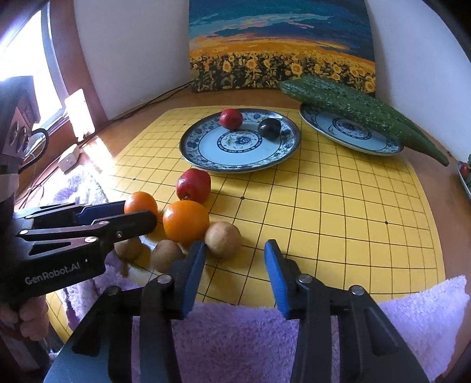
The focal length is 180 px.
**Question:** Depth reading at the red apple near x=193, y=184?
**Answer:** about 145mm

**Question:** To grasp the tan round fruit near x=223, y=238, what opening width is needed?
**Answer:** about 23mm

**Question:** Between the tan round fruit near x=223, y=238 and the sunflower painting, what's closest to the camera?
**Answer:** the tan round fruit

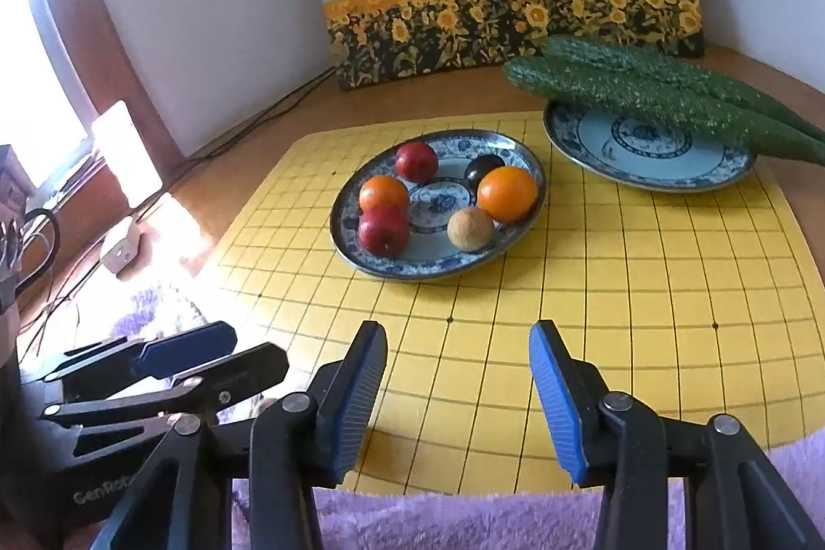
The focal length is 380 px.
**Question:** Depth reading at the orange near x=508, y=192?
**Answer:** about 211mm

**Question:** To grasp the orange near x=508, y=192, what opening width is needed?
**Answer:** about 33mm

